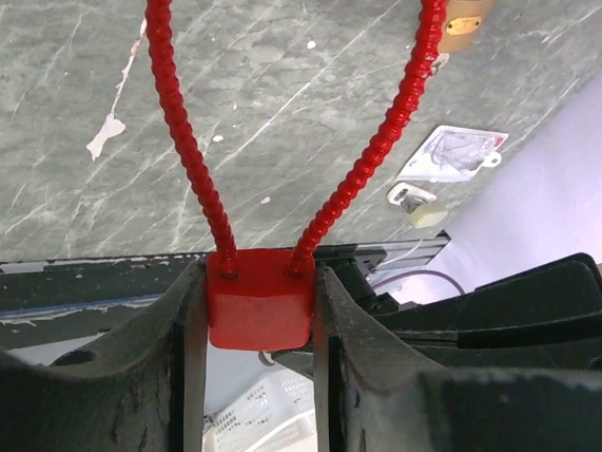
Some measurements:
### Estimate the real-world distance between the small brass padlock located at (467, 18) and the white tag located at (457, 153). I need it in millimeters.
The distance from the small brass padlock located at (467, 18) to the white tag located at (457, 153) is 220 mm.

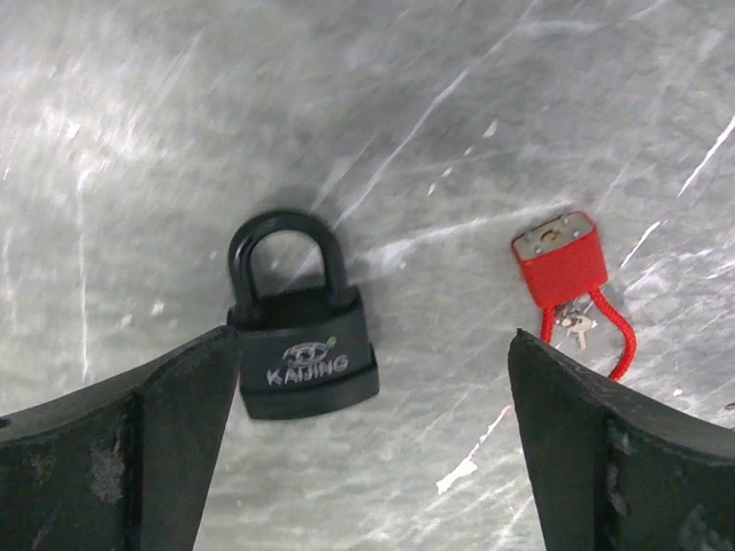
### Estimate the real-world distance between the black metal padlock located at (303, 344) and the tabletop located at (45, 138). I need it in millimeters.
The distance from the black metal padlock located at (303, 344) to the tabletop located at (45, 138) is 106 mm.

